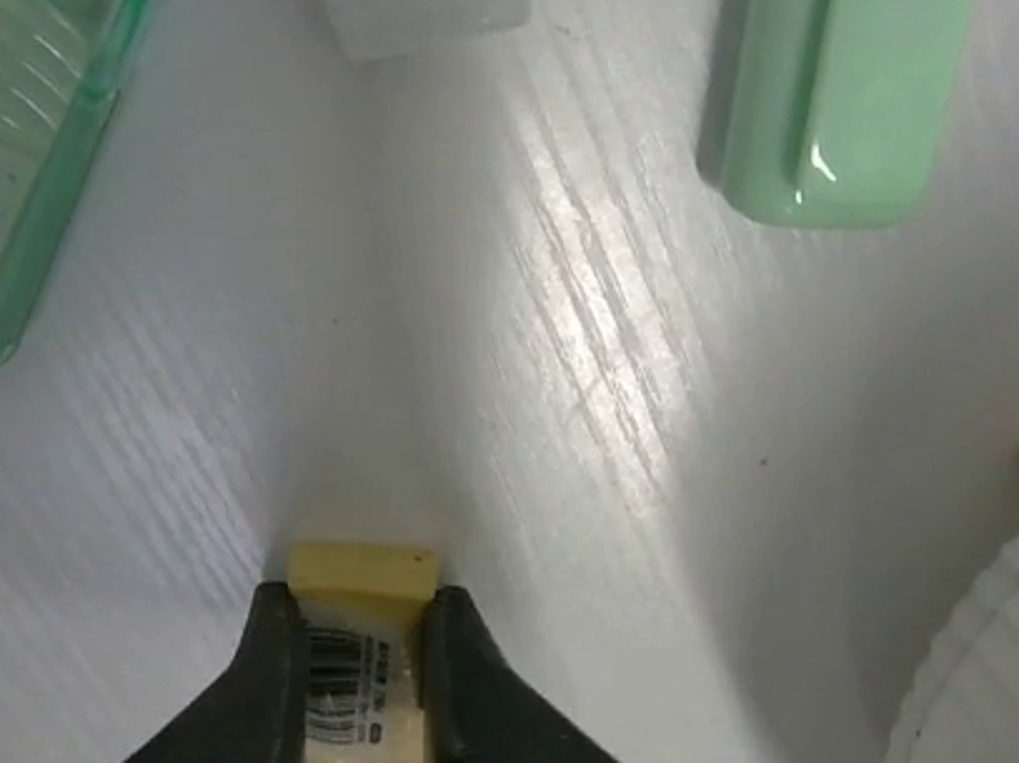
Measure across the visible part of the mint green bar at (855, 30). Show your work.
Physical span ≈ 2.2 cm
Endpoints: (750, 13), (960, 48)
Span in the image = √((960 - 750)² + (48 - 13)²) = 213 px
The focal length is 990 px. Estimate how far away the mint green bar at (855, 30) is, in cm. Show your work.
Depth = focal length · physical span / span in the image = 990 · 2.2 / 213 = 10.2 cm
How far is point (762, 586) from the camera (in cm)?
15.0
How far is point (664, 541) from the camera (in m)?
0.146
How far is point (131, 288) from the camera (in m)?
0.130
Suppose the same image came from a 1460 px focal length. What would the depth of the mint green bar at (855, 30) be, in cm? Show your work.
Depth = focal length · physical span / span in the image = 1460 · 2.2 / 213 = 15.1 cm
